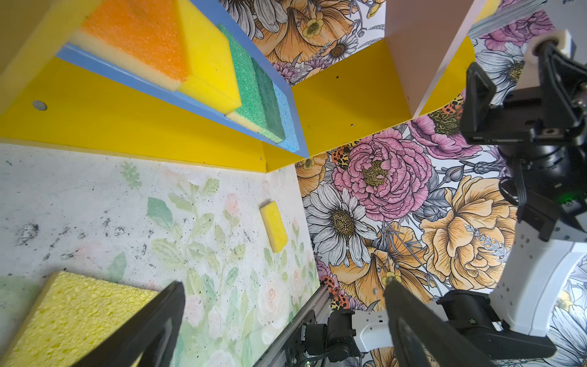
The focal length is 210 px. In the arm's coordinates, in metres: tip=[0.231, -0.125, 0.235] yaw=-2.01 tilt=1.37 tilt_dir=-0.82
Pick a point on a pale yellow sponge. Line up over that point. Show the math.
Pale yellow sponge: at (82, 307)
Where the gripper would land: (57, 324)
Error right in the picture: about 0.012 m
Error up in the picture: about 0.013 m
Picture right, in the arm's axes = (cos(yaw), sin(yaw)) = (cos(-2.01), sin(-2.01)) = (-0.425, -0.905)
Picture up, in the arm's axes = (-sin(yaw), cos(yaw)) = (0.905, -0.425)
Move = error right * picture right + error up * picture up = 0.012 * (-0.425, -0.905) + 0.013 * (0.905, -0.425) = (0.007, -0.016) m
Target = tip + move = (0.231, -0.125) + (0.007, -0.016) = (0.238, -0.141) m
Length of the move = sqrt(0.007^2 + (-0.016)^2) = 0.017 m
Lined up before moving (within 0.02 m)? 0.017 < 0.02, so yes
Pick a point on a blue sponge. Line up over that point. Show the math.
Blue sponge: at (290, 143)
Where the gripper would land: (57, 324)
Error right in the picture: about 0.149 m
Error up in the picture: about 0.270 m
Picture right, in the arm's axes = (cos(yaw), sin(yaw)) = (cos(-2.01), sin(-2.01)) = (-0.425, -0.905)
Picture up, in the arm's axes = (-sin(yaw), cos(yaw)) = (0.905, -0.425)
Move = error right * picture right + error up * picture up = 0.149 * (-0.425, -0.905) + 0.270 * (0.905, -0.425) = (0.181, -0.250) m
Target = tip + move = (0.231, -0.125) + (0.181, -0.250) = (0.412, -0.375) m
Length of the move = sqrt(0.181^2 + (-0.250)^2) = 0.309 m
Lined up before moving (within 0.02 m)? 0.309 >= 0.02, so no
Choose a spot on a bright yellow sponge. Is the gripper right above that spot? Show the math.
Bright yellow sponge: at (211, 86)
Where the gripper would land: (57, 324)
Error right in the picture: about -0.035 m, ignoring height (the point only appears right of the landing spot because of the viewpoint)
Error up in the picture: about 0.165 m
Picture right, in the arm's axes = (cos(yaw), sin(yaw)) = (cos(-2.01), sin(-2.01)) = (-0.425, -0.905)
Picture up, in the arm's axes = (-sin(yaw), cos(yaw)) = (0.905, -0.425)
Move = error right * picture right + error up * picture up = -0.035 * (-0.425, -0.905) + 0.165 * (0.905, -0.425) = (0.164, -0.038) m
Target = tip + move = (0.231, -0.125) + (0.164, -0.038) = (0.395, -0.163) m
Length of the move = sqrt(0.164^2 + (-0.038)^2) = 0.168 m
Lined up (within 0.02 m)? 0.168 >= 0.02, so no
